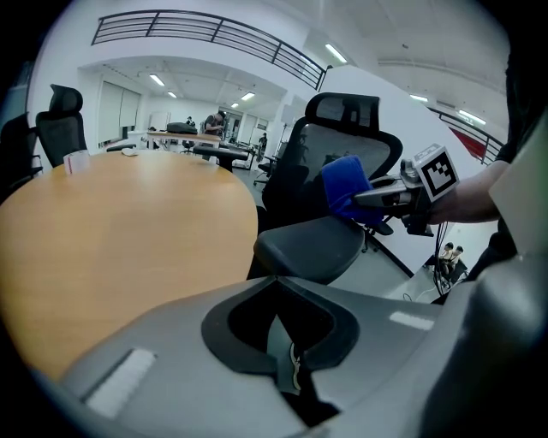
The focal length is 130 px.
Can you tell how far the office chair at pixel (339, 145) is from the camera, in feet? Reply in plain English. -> Somewhere near 1.5 ft.
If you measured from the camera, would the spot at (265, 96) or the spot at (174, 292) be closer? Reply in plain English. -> The nearer one is the spot at (174, 292).
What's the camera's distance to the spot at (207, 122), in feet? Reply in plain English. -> I'd say 8.1 ft.
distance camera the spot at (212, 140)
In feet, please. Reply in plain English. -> I'd say 4.9 ft.
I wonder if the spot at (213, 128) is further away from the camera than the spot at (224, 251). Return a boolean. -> true
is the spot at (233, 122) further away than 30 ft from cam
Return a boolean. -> false
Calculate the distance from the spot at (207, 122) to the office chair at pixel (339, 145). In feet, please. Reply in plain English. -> Looks like 10.9 ft.
